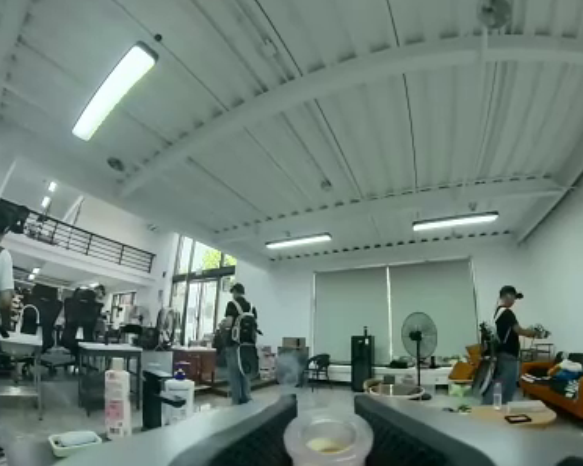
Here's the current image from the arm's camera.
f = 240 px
Could you check which is nearer to the camera, pixel (356, 107) or pixel (441, 372)? pixel (356, 107)
If I'm looking through this camera, how far away is pixel (138, 192)? 3.56 m
Where along the depth axis is pixel (333, 269), counting from the camera? 5.62 m
Next, the distance between pixel (441, 372) and pixel (138, 192). 6.19 m
